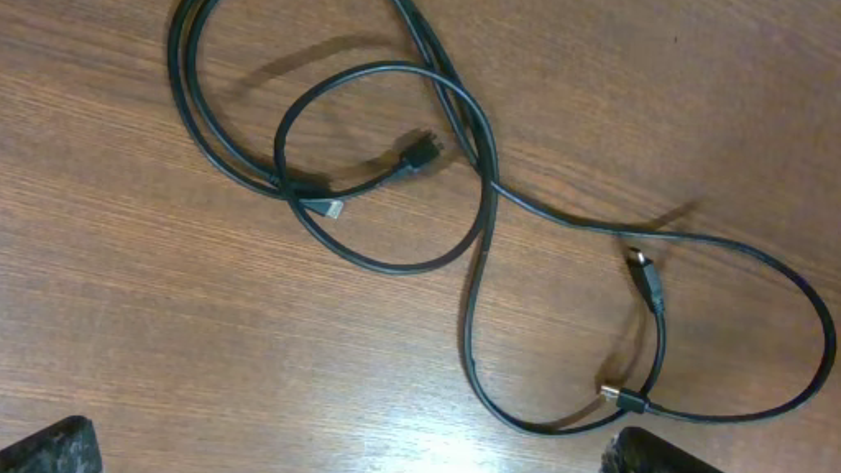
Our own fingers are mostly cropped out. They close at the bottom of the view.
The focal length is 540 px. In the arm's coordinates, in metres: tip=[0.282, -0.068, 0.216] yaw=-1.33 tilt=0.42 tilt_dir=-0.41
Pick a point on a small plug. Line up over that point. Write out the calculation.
Small plug: at (639, 263)
Going straight down, the gripper lands at: (262, 270)
Error right in the picture ≈ 0.261 m
Error up in the picture ≈ -0.001 m
Picture right, in the arm's axes = (cos(yaw), sin(yaw)) = (cos(-1.33), sin(-1.33)) = (0.238, -0.971)
Picture up, in the arm's axes = (-sin(yaw), cos(yaw)) = (0.971, 0.238)
Move = error right × picture right + error up × picture up = 0.261 × (0.238, -0.971) + (-0.001) × (0.971, 0.238) = (0.061, -0.254) m
Goal = tip + move = (0.282, -0.068) + (0.061, -0.254) = (0.343, -0.322) m
Length of the move = √(0.061² + (-0.254)²) = 0.261 m
Lined up already (within 0.02 m)? 0.261 ≥ 0.02, so no
